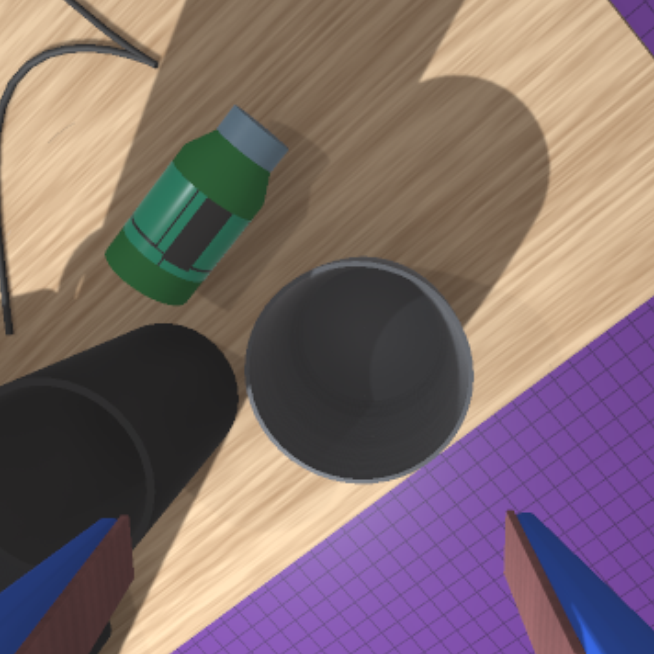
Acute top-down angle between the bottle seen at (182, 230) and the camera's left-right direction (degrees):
50
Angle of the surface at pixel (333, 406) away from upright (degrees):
12
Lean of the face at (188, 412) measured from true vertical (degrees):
0
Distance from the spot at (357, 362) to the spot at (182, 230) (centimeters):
10.4
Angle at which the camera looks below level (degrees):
75
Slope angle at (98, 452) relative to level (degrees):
90
